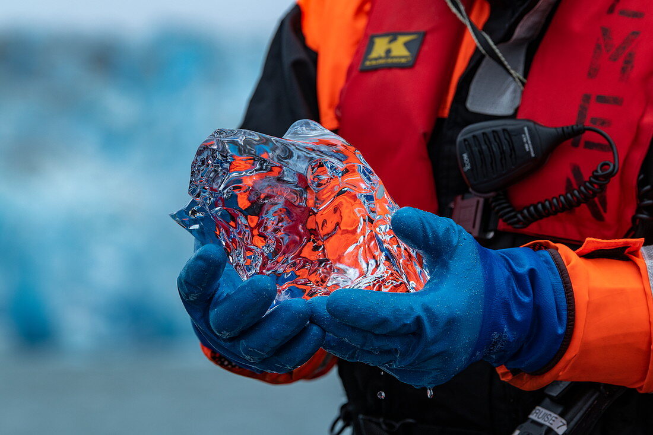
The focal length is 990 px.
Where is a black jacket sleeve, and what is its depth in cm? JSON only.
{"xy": [285, 82], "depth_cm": 99.2}
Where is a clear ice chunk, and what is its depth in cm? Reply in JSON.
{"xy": [298, 212], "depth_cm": 78.7}
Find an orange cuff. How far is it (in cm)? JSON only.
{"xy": [292, 376], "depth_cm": 93.4}
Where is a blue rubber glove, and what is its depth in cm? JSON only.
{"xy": [450, 310], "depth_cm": 70.7}
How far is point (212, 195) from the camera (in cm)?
77.4
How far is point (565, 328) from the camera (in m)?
0.75
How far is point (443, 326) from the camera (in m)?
0.70
